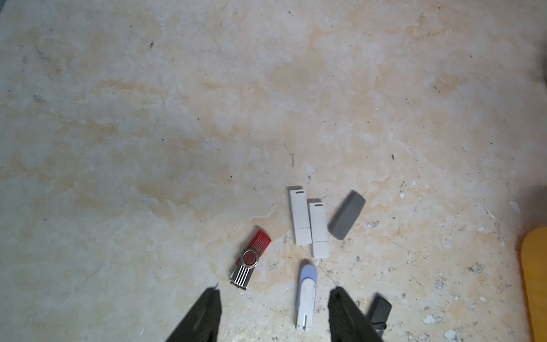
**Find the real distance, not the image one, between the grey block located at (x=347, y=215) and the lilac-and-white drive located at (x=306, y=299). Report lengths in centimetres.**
9.2

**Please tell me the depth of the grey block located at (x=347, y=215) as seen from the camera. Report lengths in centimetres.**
24.3

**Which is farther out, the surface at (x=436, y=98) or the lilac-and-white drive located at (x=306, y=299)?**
surface at (x=436, y=98)

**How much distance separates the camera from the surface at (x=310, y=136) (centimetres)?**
26.6

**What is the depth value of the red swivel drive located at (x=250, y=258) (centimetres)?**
21.9

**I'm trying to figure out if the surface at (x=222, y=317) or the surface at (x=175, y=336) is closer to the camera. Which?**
surface at (x=175, y=336)

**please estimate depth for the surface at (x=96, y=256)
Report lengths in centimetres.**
21.4

